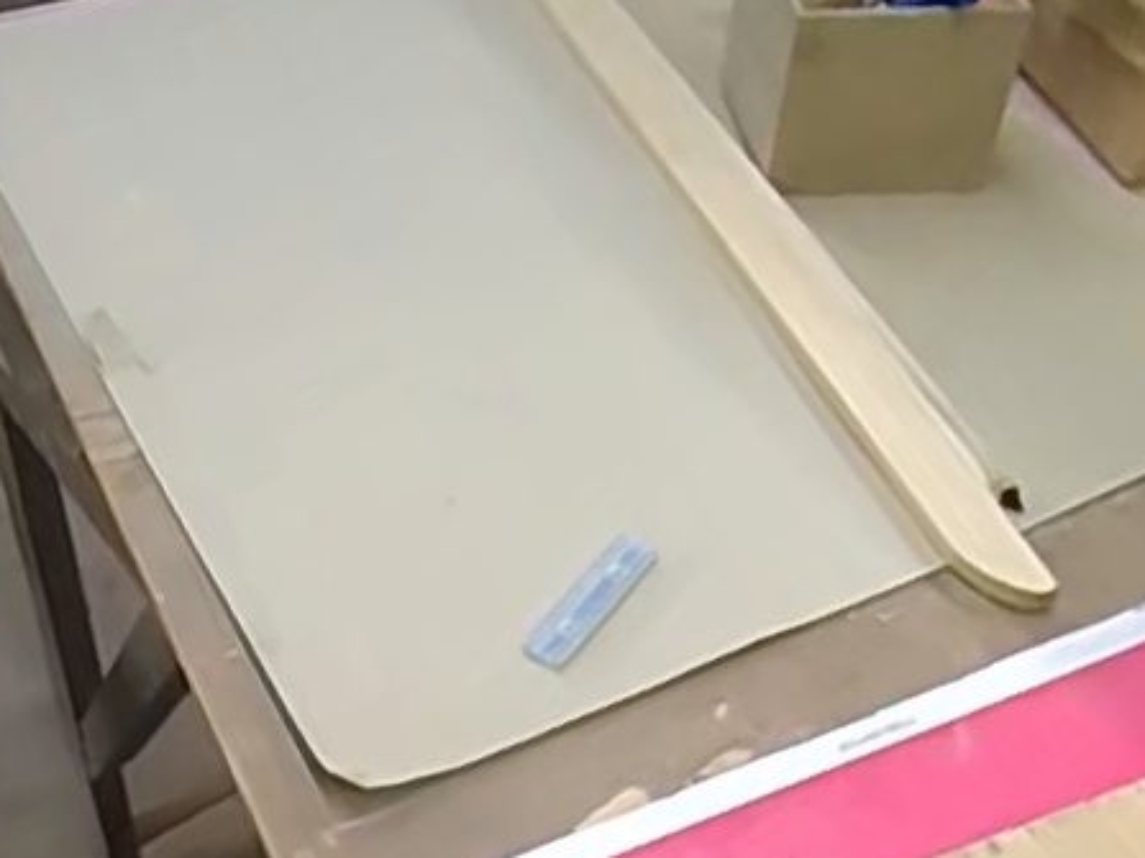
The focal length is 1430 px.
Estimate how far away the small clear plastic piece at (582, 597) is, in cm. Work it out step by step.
Edges: (643, 542), (535, 663)
Physical size ≈ 6.6 cm
Size in the image = √((643 − 535)² + (663 − 542)²) = 162 px
Depth = focal length × physical size ÷ size in the image = 1430 × 6.6 ÷ 162 = 58.3 cm
